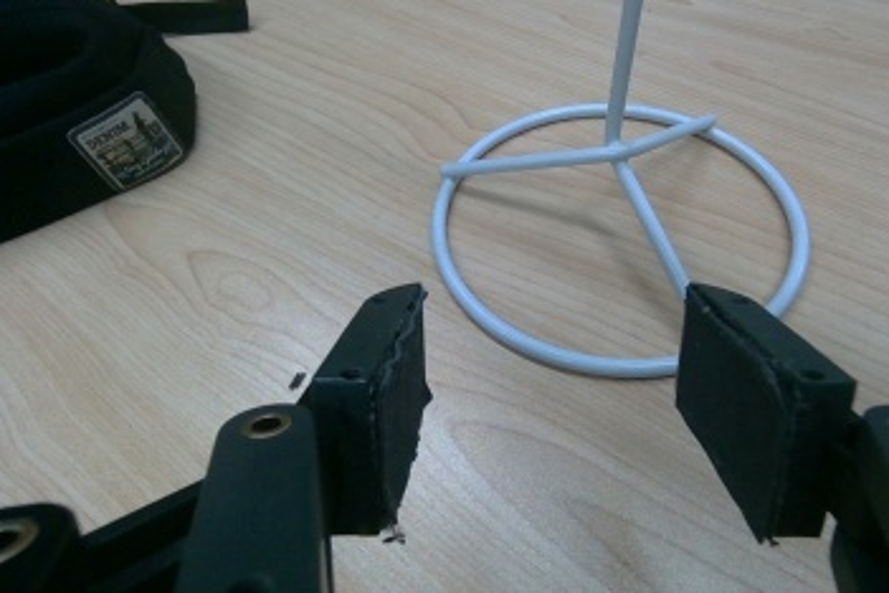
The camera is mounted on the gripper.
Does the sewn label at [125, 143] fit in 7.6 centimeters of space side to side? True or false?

true

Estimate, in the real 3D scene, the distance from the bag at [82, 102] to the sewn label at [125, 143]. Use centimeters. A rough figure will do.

Around 2 centimeters, point to point.

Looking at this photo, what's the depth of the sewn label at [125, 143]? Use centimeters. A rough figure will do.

About 22 centimeters.

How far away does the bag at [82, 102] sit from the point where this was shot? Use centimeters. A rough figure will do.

It's roughly 21 centimeters from the lens.

